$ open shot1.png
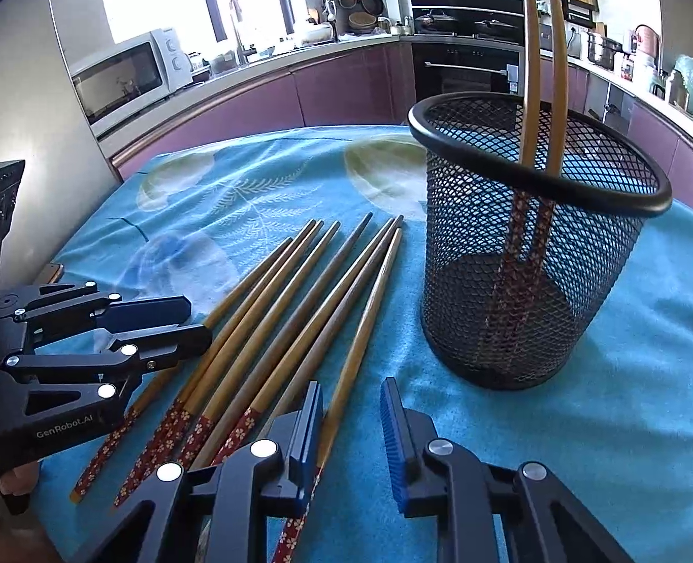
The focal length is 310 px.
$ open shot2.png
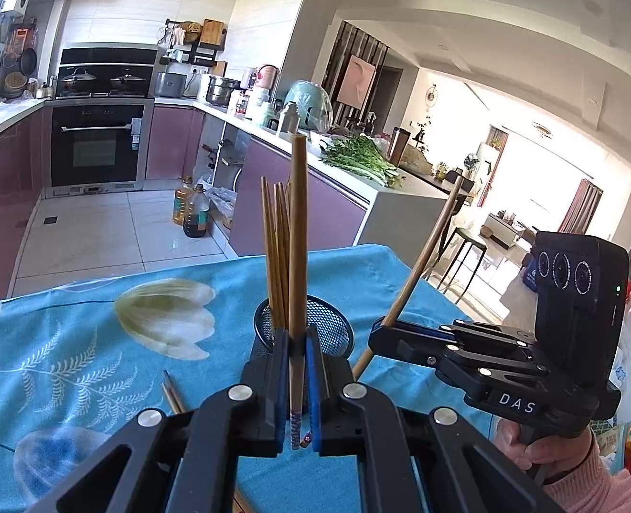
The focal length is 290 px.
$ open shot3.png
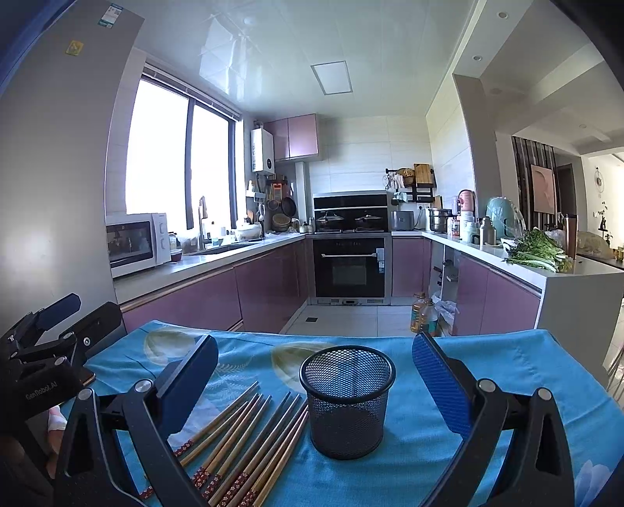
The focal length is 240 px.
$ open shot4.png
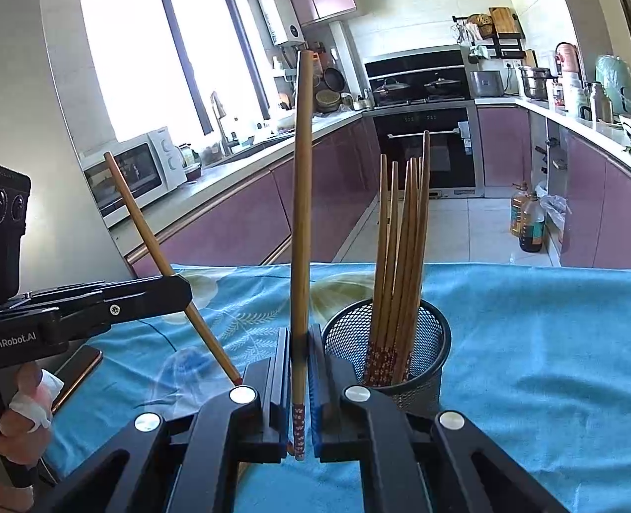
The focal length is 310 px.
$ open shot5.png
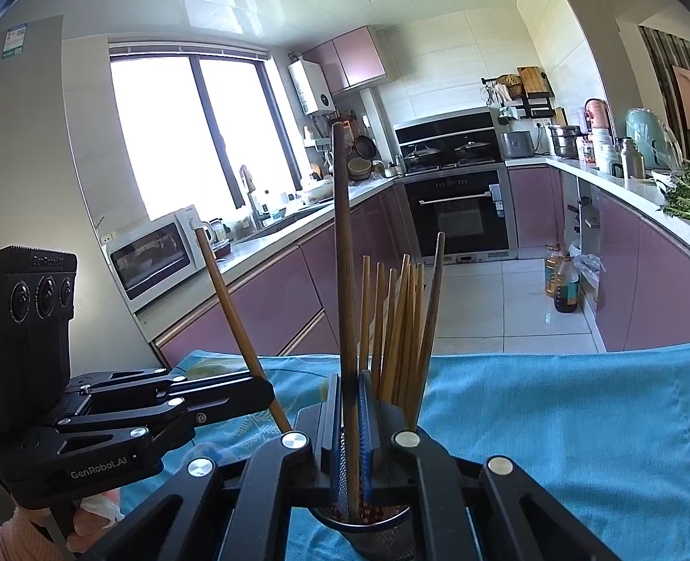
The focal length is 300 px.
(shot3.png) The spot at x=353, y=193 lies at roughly 273.1 centimeters from the camera.
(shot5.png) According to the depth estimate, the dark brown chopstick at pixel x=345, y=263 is 11.0 centimeters from the camera.
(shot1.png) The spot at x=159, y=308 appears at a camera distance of 15.9 centimeters.
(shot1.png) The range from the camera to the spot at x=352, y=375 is 13.1 centimeters.
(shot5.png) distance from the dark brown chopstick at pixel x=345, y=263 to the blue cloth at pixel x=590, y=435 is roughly 28.2 centimeters
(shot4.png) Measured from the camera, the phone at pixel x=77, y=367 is 37.1 centimeters away.
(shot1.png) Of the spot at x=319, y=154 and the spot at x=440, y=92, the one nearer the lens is the spot at x=319, y=154.
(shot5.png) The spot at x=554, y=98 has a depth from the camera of 175.7 centimeters.
